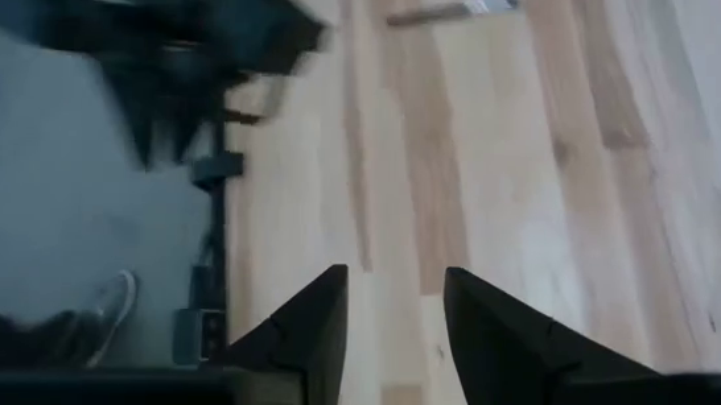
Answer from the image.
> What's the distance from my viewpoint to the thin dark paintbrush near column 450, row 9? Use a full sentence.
Measured from the camera, the thin dark paintbrush near column 450, row 9 is 44.8 centimetres away.
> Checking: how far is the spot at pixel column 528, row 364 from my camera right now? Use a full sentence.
From the lens, the spot at pixel column 528, row 364 is about 6.4 centimetres away.
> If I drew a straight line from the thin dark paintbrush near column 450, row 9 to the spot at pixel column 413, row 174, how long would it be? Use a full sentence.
The 3D distance between the thin dark paintbrush near column 450, row 9 and the spot at pixel column 413, row 174 comes to 18.3 centimetres.
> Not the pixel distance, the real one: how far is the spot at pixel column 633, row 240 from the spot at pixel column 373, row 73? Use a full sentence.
Between the spot at pixel column 633, row 240 and the spot at pixel column 373, row 73, the distance is 28.6 centimetres.
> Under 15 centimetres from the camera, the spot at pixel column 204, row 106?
Nope
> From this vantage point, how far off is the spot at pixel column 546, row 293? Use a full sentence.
The spot at pixel column 546, row 293 is at a depth of 36.5 centimetres.
